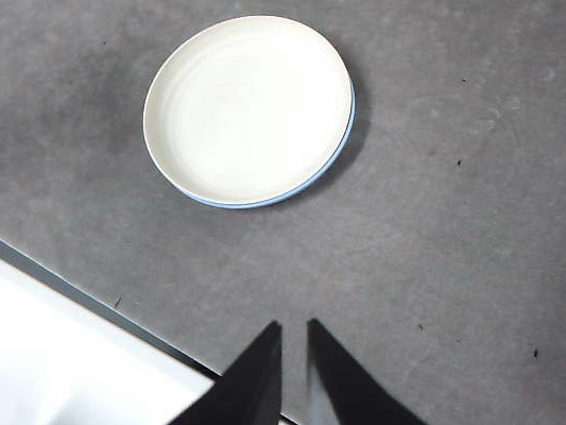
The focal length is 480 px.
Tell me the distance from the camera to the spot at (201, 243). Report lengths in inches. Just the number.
17.5
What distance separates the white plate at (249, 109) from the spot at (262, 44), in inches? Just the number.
3.0
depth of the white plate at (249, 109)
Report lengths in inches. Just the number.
18.9
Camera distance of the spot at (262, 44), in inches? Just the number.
19.8
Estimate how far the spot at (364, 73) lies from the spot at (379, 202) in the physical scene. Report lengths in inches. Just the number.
5.6
